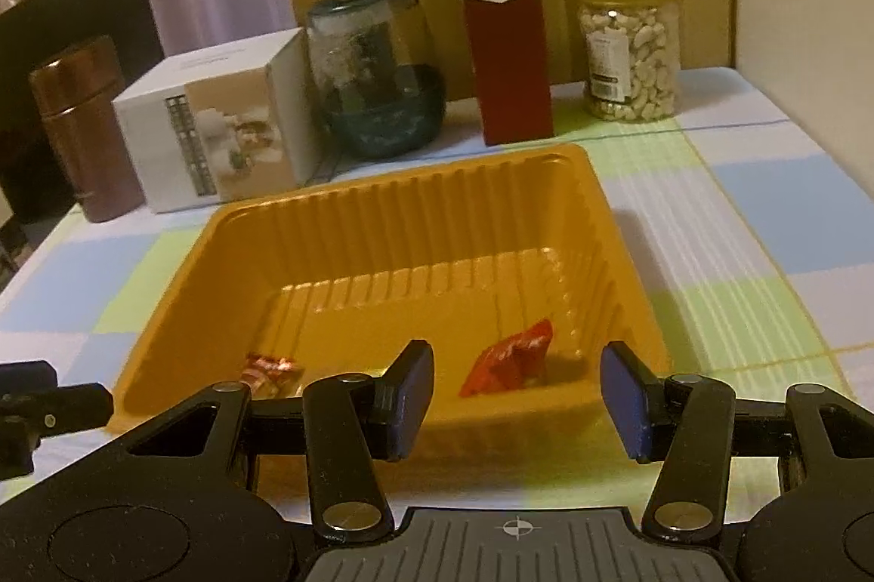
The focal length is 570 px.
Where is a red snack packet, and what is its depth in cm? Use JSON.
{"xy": [511, 364], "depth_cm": 26.7}
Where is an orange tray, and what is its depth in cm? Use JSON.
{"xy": [452, 256], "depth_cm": 39.3}
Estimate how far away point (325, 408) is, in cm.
8.3
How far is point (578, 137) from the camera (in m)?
0.531
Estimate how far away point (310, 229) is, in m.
0.382
